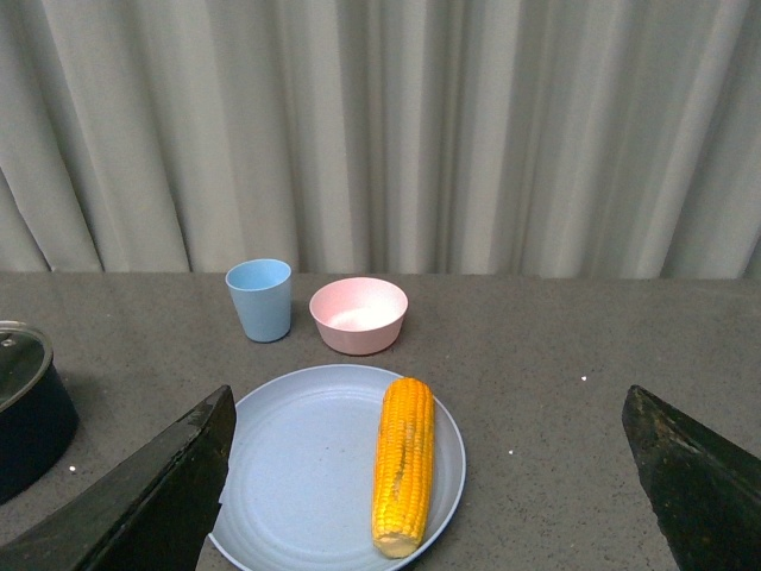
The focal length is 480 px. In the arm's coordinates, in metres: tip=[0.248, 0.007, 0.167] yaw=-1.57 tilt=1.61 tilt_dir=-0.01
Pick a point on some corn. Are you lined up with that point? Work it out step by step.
Corn: at (406, 431)
Spot straight below the gripper: below the image
Offset right in the image: about 0.007 m
Offset up in the image: about 0.220 m
Image right, in the arm's axes = (cos(yaw), sin(yaw)) = (cos(-1.57), sin(-1.57)) = (0.001, -1.000)
Image up, in the arm's axes = (-sin(yaw), cos(yaw)) = (1.000, 0.001)
Move = offset right * image right + offset up * image up = 0.007 * (0.001, -1.000) + 0.220 * (1.000, 0.001) = (0.220, -0.007) m
Target = tip + move = (0.248, 0.007) + (0.220, -0.007) = (0.468, 0.000) m
Length of the move = sqrt(0.220^2 + (-0.007)^2) = 0.220 m
Lined up (within 0.02 m)? 0.220 >= 0.02, so no
